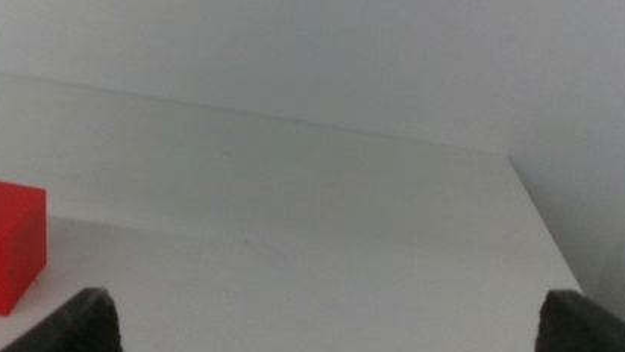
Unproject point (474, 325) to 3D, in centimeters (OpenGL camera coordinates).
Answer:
(9.8, -9.1, -42.5)

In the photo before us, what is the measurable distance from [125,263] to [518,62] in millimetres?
403

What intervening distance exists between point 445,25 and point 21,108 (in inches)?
14.52

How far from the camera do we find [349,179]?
22.10 inches

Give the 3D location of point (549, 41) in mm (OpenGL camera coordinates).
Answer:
(213, 121, -620)

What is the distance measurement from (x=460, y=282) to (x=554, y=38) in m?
0.28

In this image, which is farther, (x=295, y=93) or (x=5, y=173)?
(x=295, y=93)

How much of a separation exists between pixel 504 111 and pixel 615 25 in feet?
0.39

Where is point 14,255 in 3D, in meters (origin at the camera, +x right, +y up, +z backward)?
(-0.155, -0.041, -0.356)

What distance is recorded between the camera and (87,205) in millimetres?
453

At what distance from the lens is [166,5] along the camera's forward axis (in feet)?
1.98

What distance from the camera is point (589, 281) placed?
744 mm

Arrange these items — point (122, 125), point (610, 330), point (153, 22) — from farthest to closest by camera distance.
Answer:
point (153, 22) → point (122, 125) → point (610, 330)

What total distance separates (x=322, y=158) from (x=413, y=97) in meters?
0.12

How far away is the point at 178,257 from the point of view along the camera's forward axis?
1.389ft

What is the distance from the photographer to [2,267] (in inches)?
13.69

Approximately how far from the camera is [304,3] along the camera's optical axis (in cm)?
60.4

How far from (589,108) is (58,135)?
18.61 inches

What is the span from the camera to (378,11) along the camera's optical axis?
60.7cm

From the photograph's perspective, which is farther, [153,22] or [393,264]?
[153,22]

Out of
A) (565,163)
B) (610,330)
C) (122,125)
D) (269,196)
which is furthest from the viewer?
(565,163)

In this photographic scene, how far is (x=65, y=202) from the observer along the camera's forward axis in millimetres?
450

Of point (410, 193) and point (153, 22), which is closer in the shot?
point (410, 193)
